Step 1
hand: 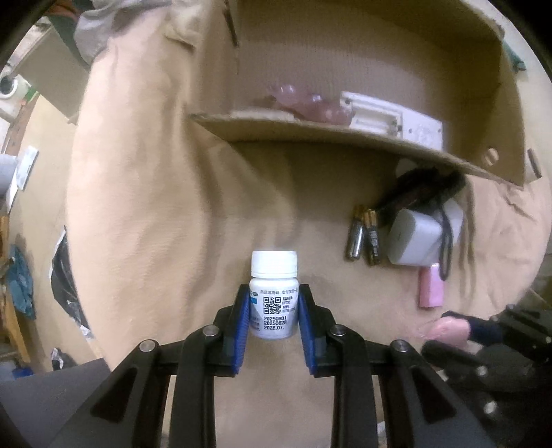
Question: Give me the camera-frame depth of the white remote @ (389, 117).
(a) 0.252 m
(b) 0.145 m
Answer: (b)

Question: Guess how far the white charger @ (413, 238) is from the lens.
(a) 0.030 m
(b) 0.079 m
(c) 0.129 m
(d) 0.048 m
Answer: (c)

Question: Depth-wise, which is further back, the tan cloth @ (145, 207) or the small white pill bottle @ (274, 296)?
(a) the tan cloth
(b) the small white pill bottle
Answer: (a)

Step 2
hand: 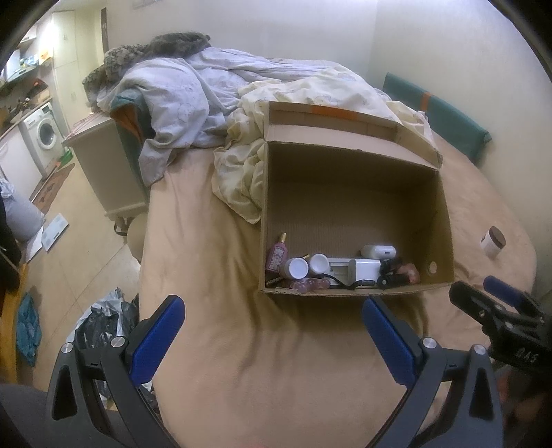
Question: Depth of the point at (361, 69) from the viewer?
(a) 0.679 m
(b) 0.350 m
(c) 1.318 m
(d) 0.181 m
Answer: (c)

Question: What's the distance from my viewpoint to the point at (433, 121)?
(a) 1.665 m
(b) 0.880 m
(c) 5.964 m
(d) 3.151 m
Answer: (b)

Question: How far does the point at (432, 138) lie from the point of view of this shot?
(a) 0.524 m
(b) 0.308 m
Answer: (a)

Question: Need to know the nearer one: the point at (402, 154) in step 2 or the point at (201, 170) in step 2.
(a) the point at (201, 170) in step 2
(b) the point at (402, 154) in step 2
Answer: (b)

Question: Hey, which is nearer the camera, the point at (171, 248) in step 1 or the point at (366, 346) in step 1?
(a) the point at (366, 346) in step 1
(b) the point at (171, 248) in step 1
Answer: (a)

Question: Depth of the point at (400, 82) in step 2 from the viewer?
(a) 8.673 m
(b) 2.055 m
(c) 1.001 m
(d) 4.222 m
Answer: (c)

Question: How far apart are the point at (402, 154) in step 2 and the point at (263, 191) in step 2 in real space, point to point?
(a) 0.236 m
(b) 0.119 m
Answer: (a)

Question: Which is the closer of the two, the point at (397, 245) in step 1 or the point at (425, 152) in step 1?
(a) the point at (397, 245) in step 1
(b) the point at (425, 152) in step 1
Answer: (b)

